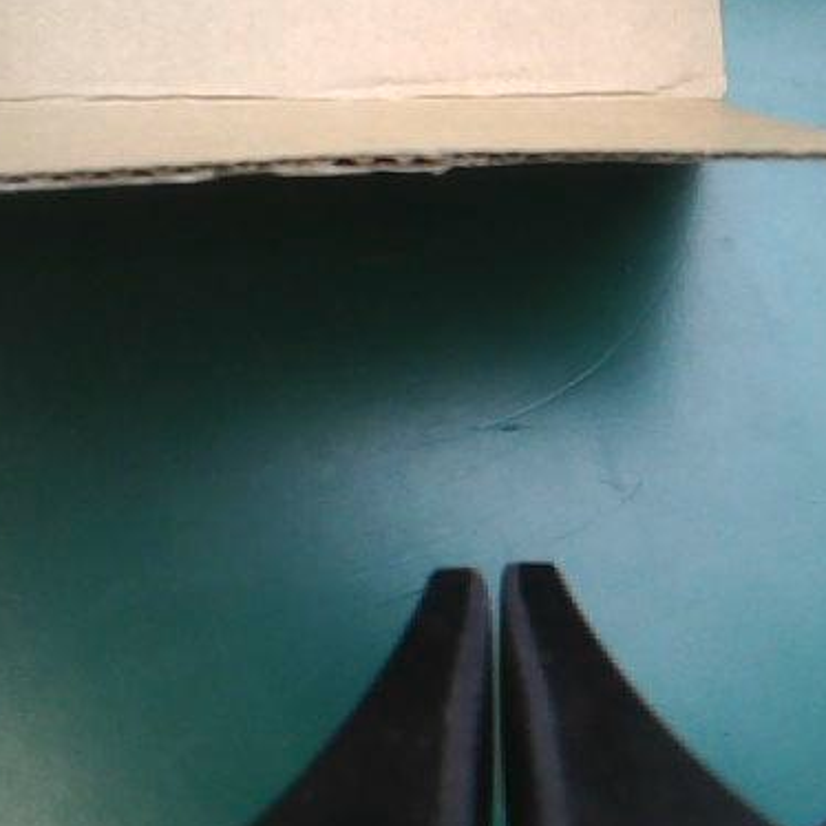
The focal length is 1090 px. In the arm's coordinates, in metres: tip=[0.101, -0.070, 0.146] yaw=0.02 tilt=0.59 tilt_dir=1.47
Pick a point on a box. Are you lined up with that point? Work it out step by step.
Box: pixel (32, 38)
Going straight down, the gripper lands at: (465, 634)
Offset right in the picture ≈ -0.079 m
Offset up in the picture ≈ 0.112 m
Picture right, in the arm's axes = (cos(yaw), sin(yaw)) = (cos(0.02), sin(0.02)) = (1.000, 0.020)
Picture up, in the arm's axes = (-sin(yaw), cos(yaw)) = (-0.020, 1.000)
Move = offset right × picture right + offset up × picture up = -0.079 × (1.000, 0.020) + 0.112 × (-0.020, 1.000) = (-0.081, 0.110) m
New position = tip + move = (0.101, -0.070) + (-0.081, 0.110) = (0.020, 0.040) m
Distance to move = √((-0.081)² + 0.110²) = 0.137 m
Lined up (within 0.02 m)? 0.137 ≥ 0.02, so no
